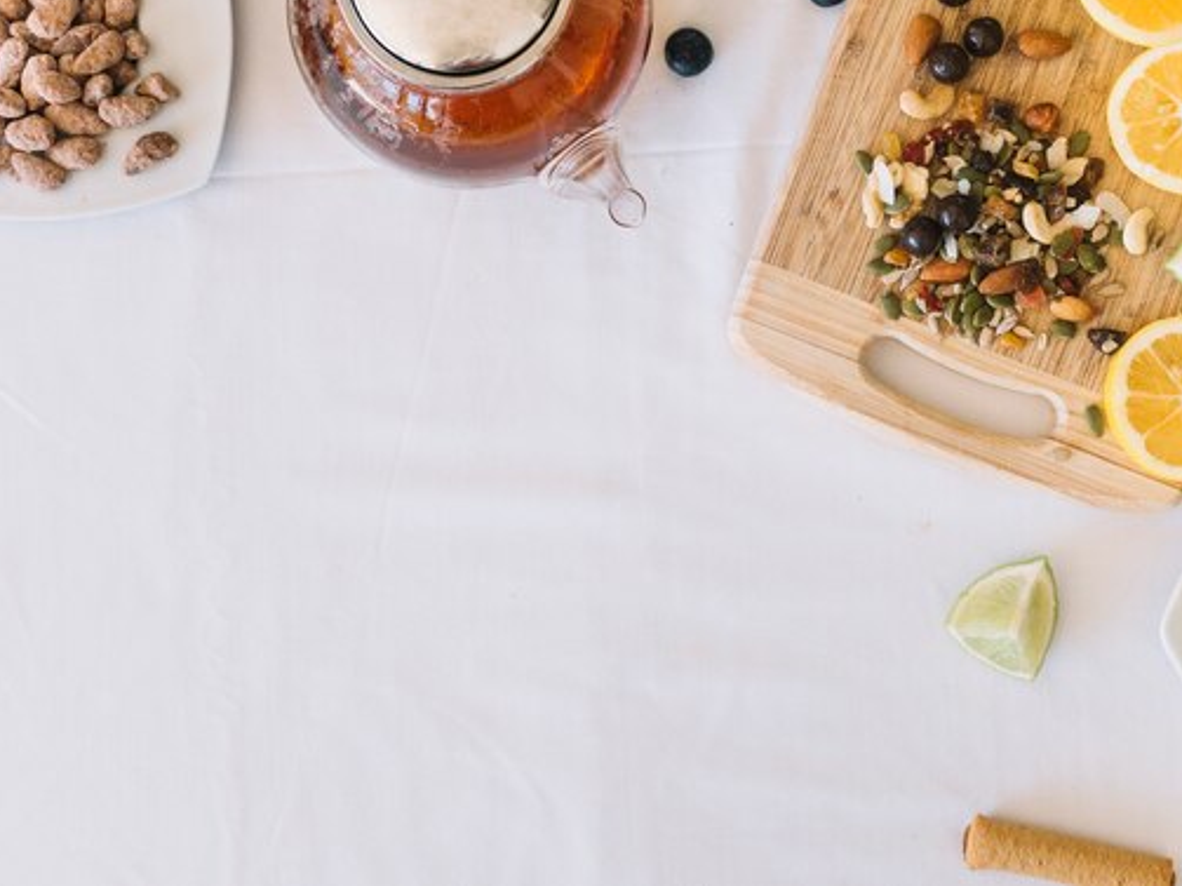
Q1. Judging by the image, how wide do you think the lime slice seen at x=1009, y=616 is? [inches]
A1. roughly 1.6 inches

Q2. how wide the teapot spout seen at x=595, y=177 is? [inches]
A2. Something like 1.1 inches.

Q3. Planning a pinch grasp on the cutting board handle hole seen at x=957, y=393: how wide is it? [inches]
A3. 0.8 inches

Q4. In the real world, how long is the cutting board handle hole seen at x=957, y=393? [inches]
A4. It measures roughly 3.4 inches.

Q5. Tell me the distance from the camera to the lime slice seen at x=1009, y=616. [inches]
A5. Roughly 35.0 inches.

